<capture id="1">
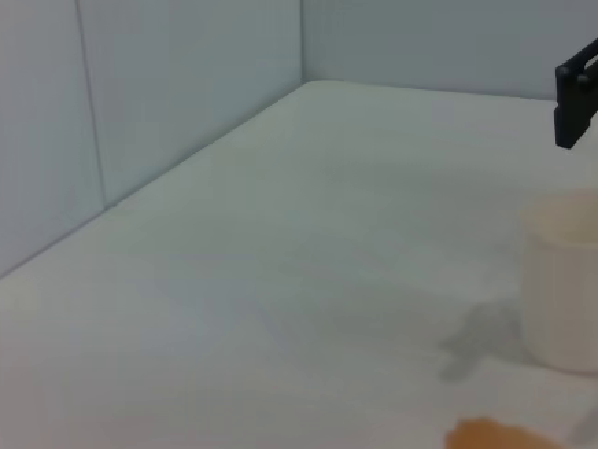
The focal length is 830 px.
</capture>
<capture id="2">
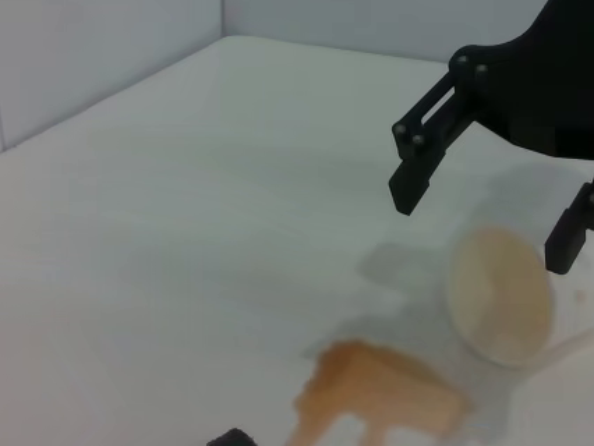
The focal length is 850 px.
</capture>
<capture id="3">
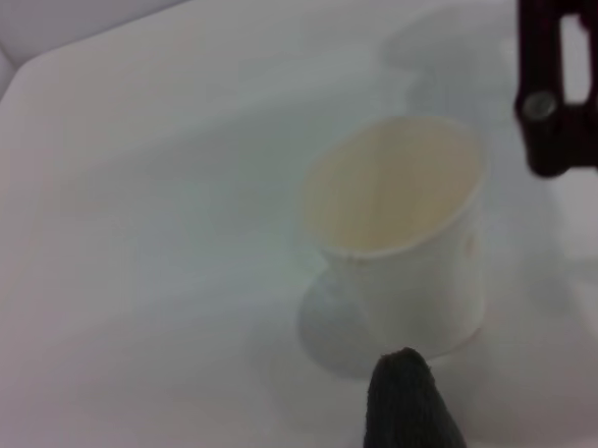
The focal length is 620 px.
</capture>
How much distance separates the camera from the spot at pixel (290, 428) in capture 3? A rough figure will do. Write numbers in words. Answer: Ten inches
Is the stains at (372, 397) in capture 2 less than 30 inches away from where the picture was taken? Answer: Yes
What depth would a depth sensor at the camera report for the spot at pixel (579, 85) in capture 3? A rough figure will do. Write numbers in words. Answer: Fourteen inches
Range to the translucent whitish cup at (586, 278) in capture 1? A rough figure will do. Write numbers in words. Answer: Seventeen inches
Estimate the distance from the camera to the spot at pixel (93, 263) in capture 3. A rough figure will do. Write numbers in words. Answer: Fifteen inches
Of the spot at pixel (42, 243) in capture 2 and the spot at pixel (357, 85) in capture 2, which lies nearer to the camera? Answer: The spot at pixel (42, 243) in capture 2
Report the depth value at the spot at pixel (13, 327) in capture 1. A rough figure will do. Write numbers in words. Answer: Twenty inches
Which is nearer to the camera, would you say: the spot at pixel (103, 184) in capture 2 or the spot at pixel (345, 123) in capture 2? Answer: The spot at pixel (103, 184) in capture 2
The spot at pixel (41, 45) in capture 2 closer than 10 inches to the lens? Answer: No
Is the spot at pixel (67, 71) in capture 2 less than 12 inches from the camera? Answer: No
